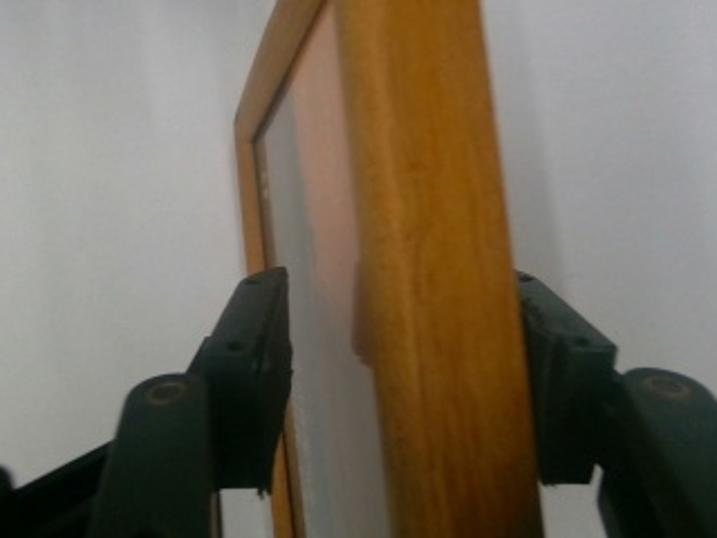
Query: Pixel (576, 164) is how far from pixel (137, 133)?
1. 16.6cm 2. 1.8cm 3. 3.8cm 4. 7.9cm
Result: 1.
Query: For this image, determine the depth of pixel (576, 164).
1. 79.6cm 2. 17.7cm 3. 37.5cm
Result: 2.
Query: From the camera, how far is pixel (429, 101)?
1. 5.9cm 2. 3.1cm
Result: 1.
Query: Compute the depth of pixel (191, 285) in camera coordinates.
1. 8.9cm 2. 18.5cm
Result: 2.
